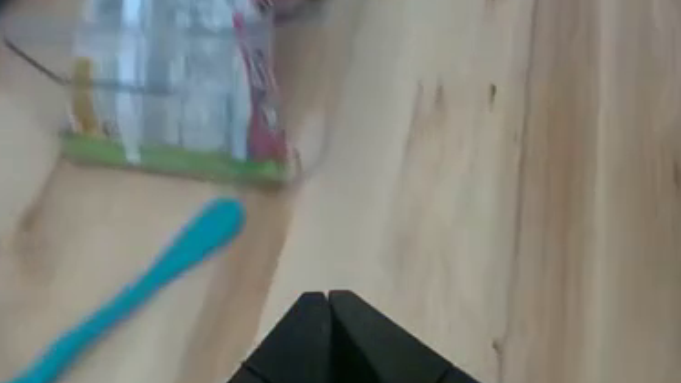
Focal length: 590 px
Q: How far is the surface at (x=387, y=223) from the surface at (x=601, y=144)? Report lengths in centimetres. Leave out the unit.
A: 11.0
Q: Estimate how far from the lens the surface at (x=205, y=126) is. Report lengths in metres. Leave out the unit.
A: 0.274
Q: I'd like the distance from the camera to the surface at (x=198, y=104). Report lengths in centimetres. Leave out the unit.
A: 27.0
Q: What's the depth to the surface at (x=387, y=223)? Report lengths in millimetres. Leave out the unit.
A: 274
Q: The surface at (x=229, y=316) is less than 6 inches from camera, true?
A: no
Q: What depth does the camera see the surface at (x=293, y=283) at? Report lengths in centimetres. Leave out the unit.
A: 25.8
